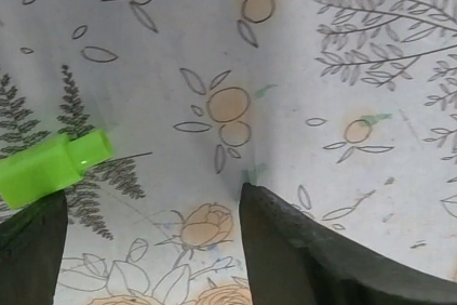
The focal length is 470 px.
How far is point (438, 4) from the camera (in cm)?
13.1
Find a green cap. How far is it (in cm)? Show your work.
Pixel: (41, 170)
Edge pixels: (42, 143), (62, 188)
Size in pixels = sqrt((62 - 42)^2 + (188 - 143)^2) = 49 px
Physical size: about 1.5 cm
Distance = focal length * physical size / size in pixels = 470 * 1.5 / 49 = 14.4 cm
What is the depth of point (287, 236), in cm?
9.7
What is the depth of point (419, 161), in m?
0.152
